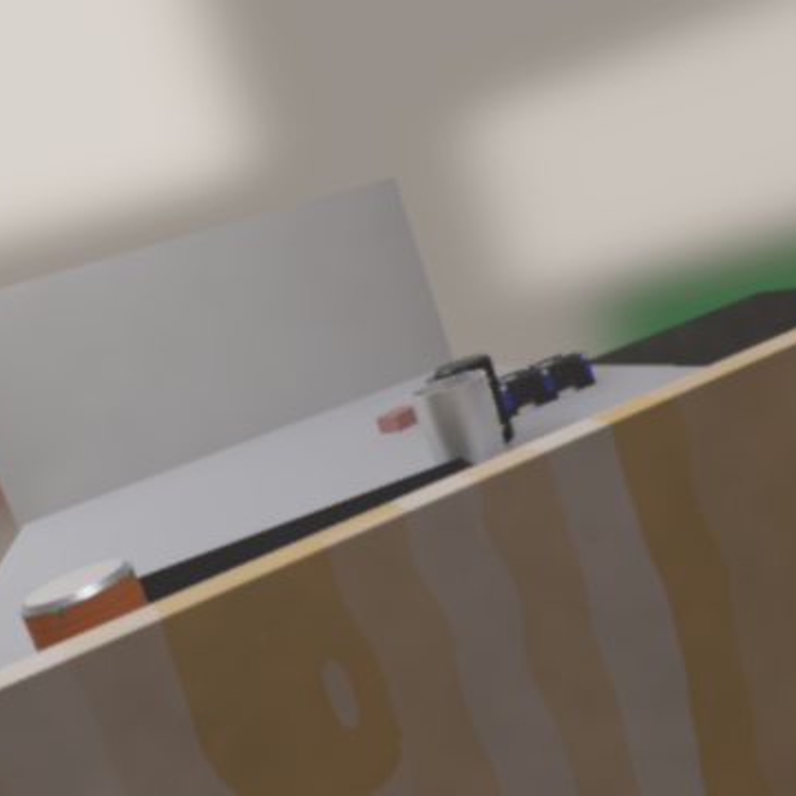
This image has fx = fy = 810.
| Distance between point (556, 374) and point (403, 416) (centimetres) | 27.4 |
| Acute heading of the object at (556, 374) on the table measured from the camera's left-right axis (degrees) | 18 |
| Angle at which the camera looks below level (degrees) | 8 |
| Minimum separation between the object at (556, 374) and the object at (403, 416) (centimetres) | 15.1 |
